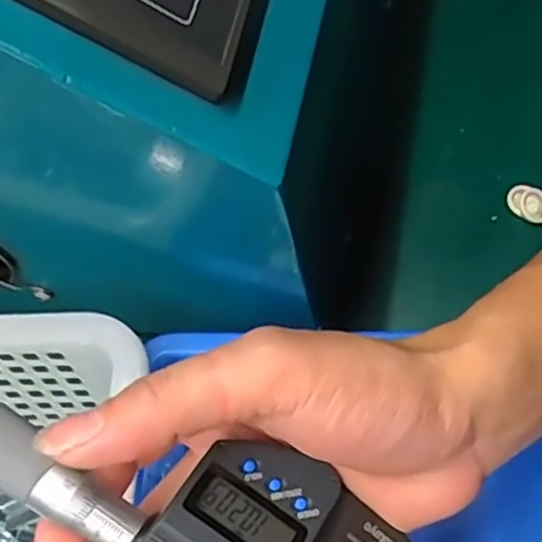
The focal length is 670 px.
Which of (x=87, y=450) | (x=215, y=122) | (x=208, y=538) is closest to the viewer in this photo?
(x=87, y=450)

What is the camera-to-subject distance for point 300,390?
0.559ft

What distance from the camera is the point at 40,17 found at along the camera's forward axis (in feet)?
0.63

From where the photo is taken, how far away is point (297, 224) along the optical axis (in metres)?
0.43

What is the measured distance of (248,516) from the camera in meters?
0.20

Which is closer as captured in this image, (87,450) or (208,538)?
(87,450)

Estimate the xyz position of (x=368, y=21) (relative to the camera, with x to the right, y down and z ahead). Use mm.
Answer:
(68, -168, 455)

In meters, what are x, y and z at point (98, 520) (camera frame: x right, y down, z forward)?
(-0.046, 0.069, 0.190)

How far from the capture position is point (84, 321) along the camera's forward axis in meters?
0.29

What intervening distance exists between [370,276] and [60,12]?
265 mm

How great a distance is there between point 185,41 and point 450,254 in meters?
0.24

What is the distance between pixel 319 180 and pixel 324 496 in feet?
0.86

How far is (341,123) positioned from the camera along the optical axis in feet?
1.42

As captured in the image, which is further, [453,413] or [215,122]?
[215,122]

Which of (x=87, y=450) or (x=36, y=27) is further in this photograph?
(x=36, y=27)

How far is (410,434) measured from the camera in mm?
178

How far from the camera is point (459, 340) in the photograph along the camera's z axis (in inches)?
7.72

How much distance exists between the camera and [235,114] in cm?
21.4

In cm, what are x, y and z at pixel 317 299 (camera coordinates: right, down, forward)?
(3.0, 1.8, 41.9)

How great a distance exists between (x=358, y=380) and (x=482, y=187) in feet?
0.84

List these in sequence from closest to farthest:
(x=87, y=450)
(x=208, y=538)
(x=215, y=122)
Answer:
(x=87, y=450) < (x=208, y=538) < (x=215, y=122)

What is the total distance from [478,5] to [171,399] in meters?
0.41

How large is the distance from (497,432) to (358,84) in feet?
1.00
